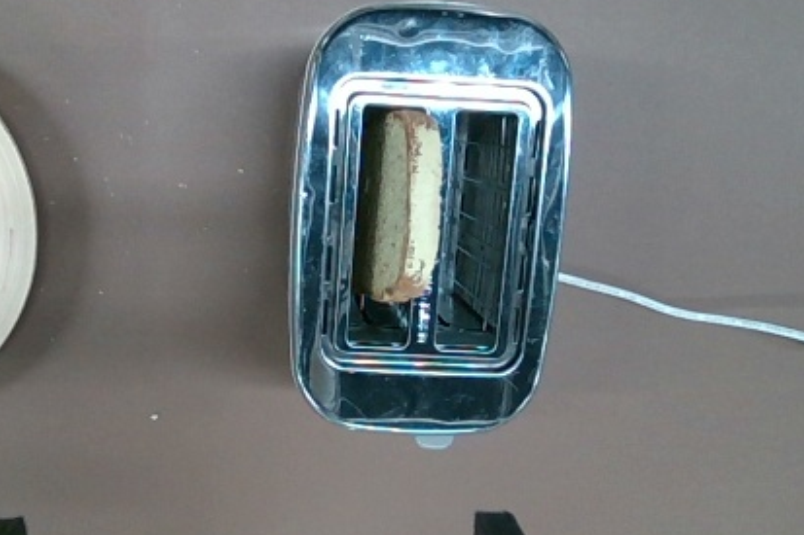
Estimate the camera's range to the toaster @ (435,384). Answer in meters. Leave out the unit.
0.44
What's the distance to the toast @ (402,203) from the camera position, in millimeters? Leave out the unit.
396
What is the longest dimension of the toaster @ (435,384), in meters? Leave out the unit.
0.25
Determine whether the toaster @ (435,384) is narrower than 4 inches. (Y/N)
N
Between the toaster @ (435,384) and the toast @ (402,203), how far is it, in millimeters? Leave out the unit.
117
